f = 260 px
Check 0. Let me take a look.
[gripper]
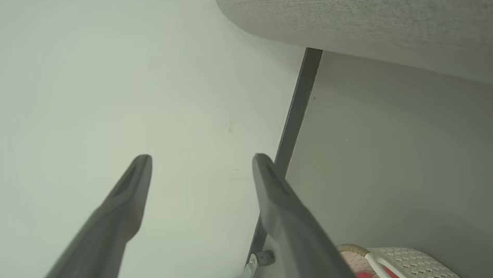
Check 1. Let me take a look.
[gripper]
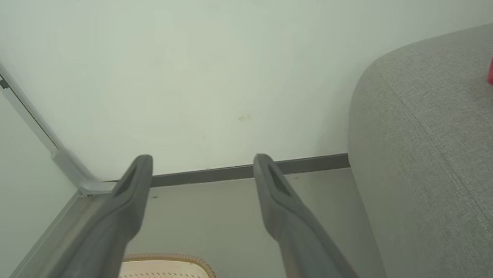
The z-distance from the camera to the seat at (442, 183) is 0.25 m.
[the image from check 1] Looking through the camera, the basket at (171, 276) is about 0.46 m away.
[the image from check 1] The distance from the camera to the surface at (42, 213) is 0.66 m.
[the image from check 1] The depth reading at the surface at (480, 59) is 0.33 m.
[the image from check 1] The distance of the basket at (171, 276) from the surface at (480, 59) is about 0.57 m.
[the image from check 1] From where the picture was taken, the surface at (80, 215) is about 0.78 m away.
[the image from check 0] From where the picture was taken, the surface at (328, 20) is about 0.22 m away.
